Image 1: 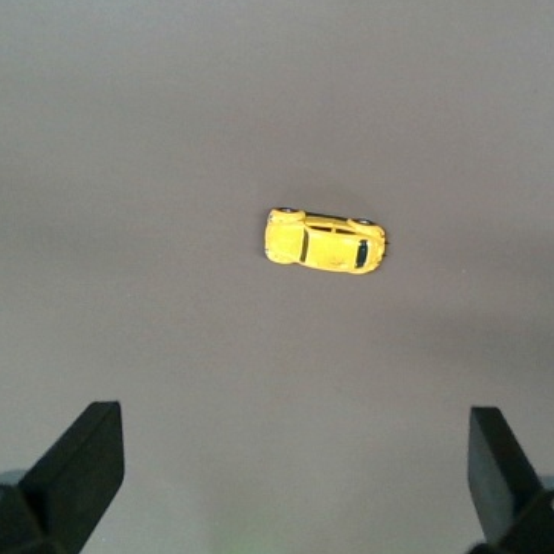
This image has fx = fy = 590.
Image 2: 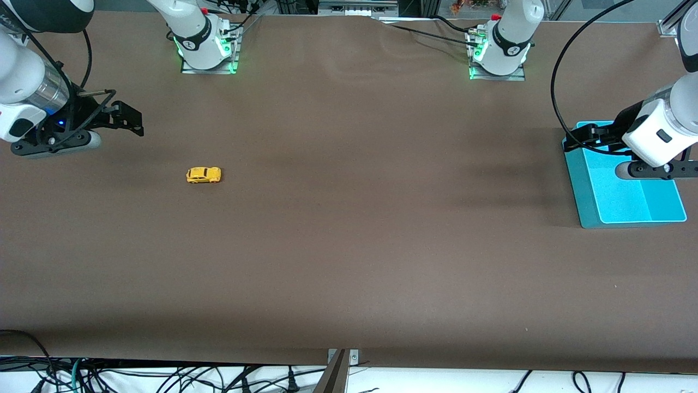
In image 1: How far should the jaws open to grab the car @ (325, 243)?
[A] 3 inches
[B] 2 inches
B
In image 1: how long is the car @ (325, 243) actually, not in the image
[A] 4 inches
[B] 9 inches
A
